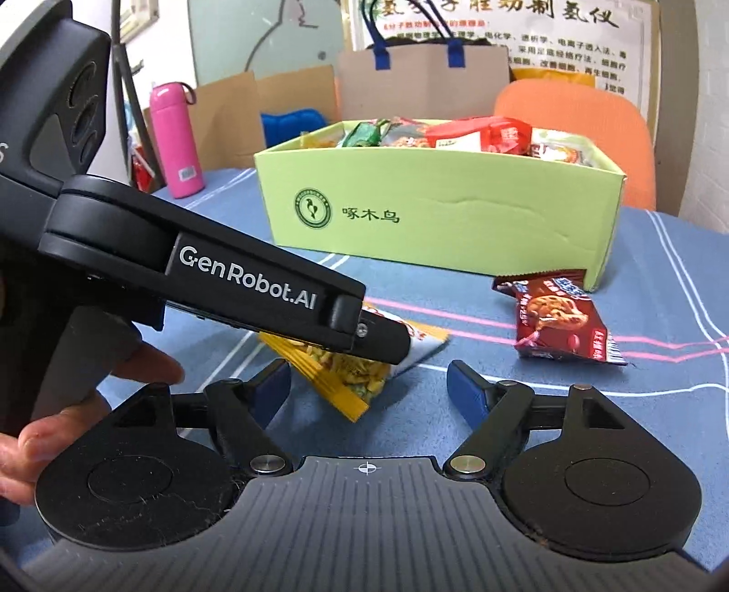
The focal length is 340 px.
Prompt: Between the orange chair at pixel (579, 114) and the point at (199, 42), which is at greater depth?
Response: the point at (199, 42)

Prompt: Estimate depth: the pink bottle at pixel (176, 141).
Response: approximately 440 mm

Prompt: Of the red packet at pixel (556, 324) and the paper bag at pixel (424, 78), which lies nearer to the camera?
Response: the red packet

